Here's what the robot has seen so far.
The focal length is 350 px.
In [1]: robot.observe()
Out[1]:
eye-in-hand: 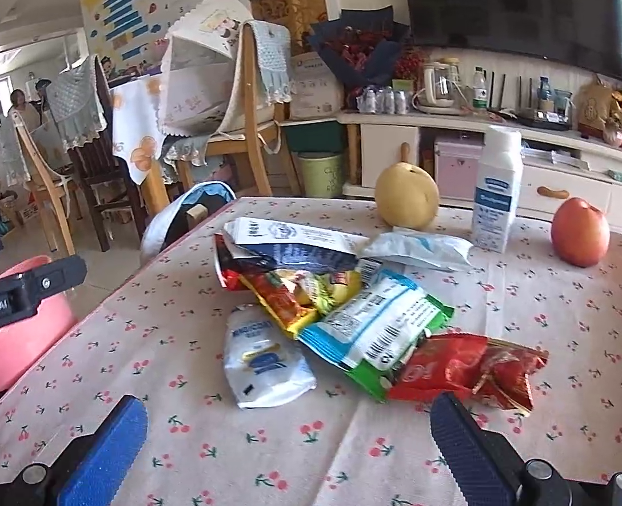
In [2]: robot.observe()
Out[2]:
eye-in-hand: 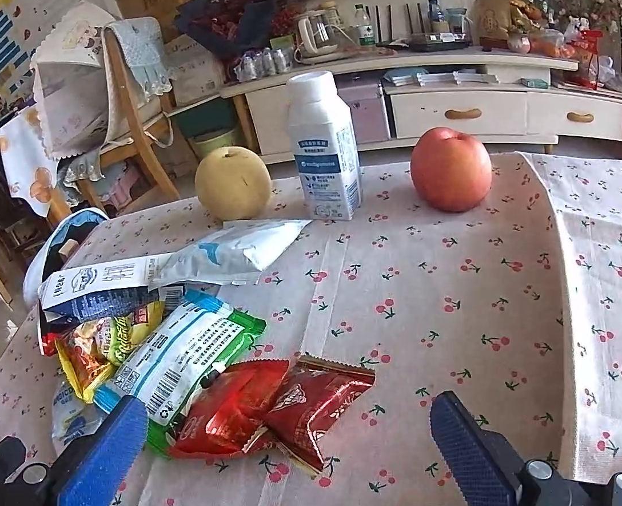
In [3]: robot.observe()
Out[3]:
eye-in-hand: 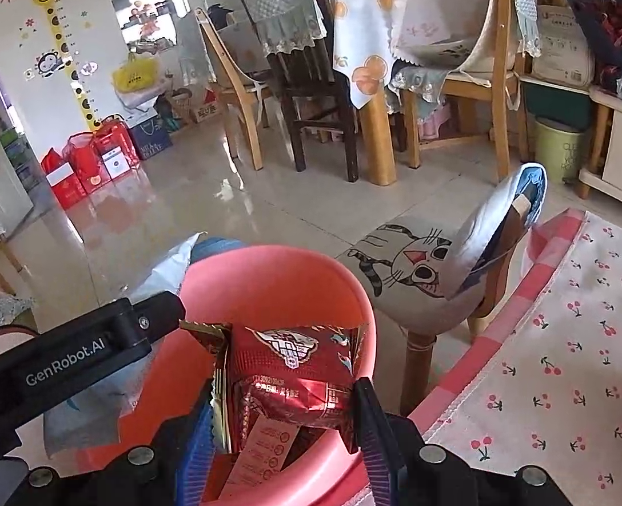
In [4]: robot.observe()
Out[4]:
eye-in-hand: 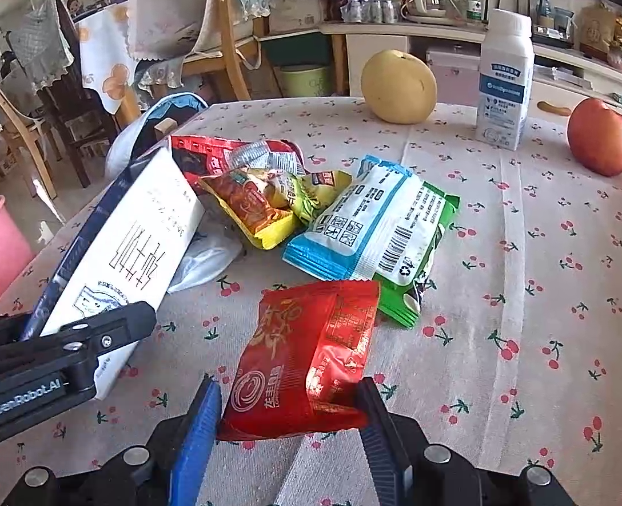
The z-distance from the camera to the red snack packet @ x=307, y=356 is 109mm.
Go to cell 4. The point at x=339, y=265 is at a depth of 179mm.
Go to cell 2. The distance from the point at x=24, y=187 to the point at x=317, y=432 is 1459mm.
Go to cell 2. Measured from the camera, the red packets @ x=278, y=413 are 157mm away.
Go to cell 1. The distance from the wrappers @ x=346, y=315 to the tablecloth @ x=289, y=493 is 128mm.
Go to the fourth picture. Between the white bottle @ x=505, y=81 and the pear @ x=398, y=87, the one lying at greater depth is the pear.
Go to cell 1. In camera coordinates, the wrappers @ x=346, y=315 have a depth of 247mm.
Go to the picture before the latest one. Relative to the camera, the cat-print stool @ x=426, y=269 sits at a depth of 574mm.
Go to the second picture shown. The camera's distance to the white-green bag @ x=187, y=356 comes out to 207mm.
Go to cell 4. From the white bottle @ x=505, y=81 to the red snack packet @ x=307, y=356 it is 297mm.
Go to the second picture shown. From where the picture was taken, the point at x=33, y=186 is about 1072mm away.
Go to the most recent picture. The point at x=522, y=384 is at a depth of 133mm.
